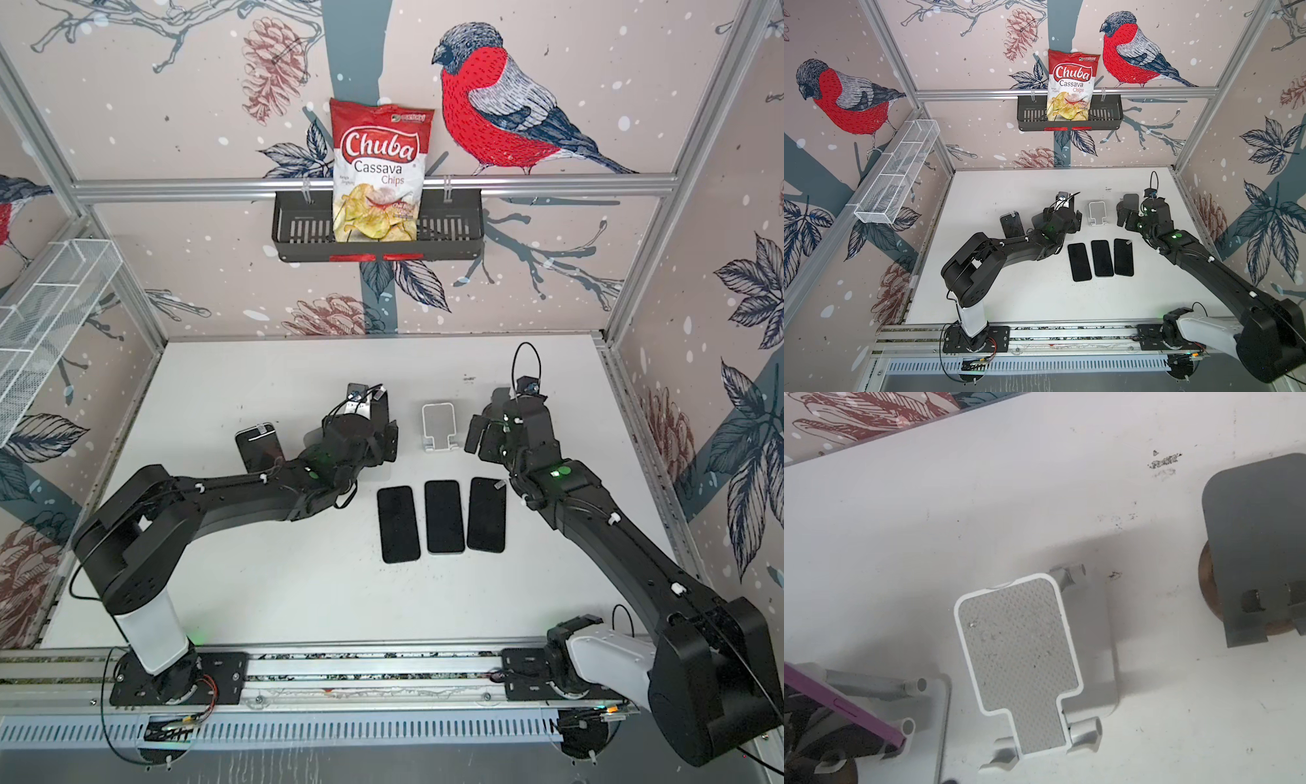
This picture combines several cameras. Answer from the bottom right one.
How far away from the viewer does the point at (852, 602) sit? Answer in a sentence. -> The camera is 448 millimeters from the point at (852, 602).
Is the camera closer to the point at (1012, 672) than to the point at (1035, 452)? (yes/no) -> Yes.
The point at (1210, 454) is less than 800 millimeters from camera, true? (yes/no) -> Yes.
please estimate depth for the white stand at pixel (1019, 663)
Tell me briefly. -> Looks like 236 millimeters.
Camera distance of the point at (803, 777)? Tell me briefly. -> Looks like 365 millimeters.
